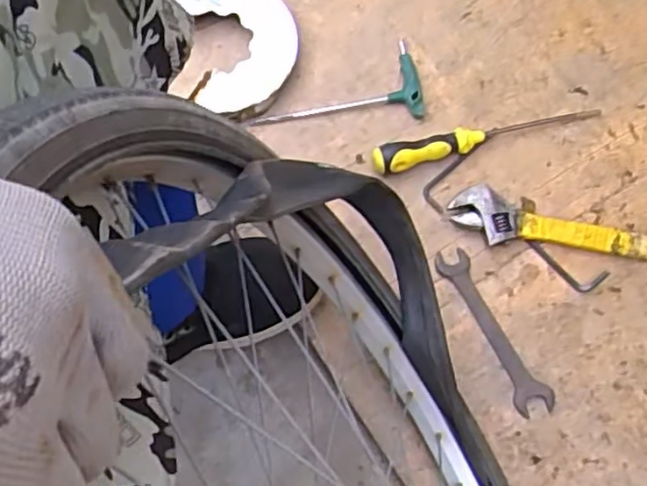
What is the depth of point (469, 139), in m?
0.69
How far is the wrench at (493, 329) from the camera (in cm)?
65.6
